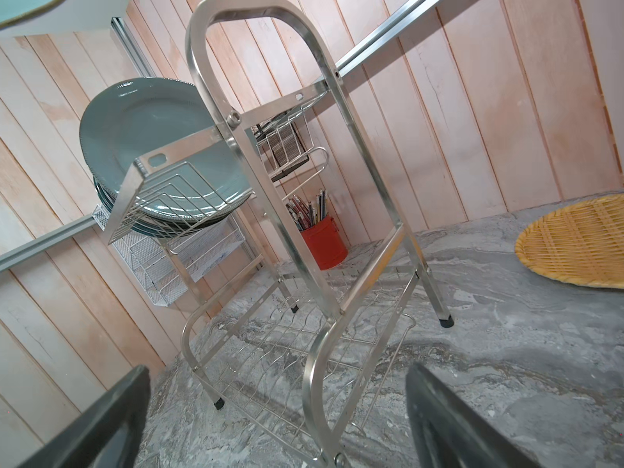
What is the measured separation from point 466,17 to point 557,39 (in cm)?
12.6

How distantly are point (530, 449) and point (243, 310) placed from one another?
63.0 centimetres

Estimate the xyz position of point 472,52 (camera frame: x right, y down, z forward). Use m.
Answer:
(0.264, -0.285, 0.476)

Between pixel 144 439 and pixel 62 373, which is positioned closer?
pixel 144 439

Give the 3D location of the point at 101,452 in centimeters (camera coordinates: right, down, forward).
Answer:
(-4.9, 4.8, 5.6)

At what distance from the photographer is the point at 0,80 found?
22.18 inches

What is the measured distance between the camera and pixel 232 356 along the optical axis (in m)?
0.563

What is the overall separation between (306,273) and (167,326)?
750 mm

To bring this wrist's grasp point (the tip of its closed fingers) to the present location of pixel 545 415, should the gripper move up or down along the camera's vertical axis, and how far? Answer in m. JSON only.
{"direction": "down", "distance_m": 0.095}

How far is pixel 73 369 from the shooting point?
59.2cm

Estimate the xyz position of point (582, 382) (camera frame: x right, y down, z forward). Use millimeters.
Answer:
(232, 120, 266)

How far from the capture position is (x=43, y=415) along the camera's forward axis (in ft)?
1.771

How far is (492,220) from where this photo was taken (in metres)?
0.534

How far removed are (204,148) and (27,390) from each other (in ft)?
2.584

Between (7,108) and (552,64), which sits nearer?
(552,64)

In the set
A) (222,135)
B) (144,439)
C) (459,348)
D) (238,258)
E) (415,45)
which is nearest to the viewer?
(144,439)

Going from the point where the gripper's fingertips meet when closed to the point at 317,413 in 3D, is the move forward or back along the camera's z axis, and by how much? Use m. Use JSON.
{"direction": "forward", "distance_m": 0.110}

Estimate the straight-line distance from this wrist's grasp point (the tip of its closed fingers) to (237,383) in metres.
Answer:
0.457

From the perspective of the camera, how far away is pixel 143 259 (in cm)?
65.7

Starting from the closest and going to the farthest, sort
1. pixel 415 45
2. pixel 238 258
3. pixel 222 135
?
pixel 222 135 → pixel 415 45 → pixel 238 258

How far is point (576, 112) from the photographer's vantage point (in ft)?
1.494

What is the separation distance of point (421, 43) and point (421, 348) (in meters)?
0.485

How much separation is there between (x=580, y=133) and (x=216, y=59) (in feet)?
2.630

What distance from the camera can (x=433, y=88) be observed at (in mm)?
524

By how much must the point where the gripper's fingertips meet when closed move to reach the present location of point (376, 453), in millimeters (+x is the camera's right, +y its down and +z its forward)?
(78, 162, 189)

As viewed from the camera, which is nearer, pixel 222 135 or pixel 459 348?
pixel 222 135

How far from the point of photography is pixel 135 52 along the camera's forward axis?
807 mm
